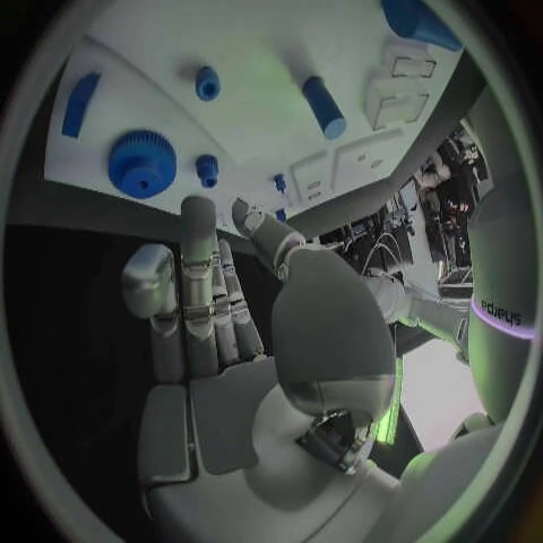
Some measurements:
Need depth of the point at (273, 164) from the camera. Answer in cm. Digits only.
16.9
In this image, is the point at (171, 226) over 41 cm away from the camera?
nope
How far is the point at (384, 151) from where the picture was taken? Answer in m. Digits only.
0.165
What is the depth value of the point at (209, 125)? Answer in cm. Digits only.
9.4
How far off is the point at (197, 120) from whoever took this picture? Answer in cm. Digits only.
8.6
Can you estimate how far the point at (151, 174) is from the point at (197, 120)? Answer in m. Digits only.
0.050
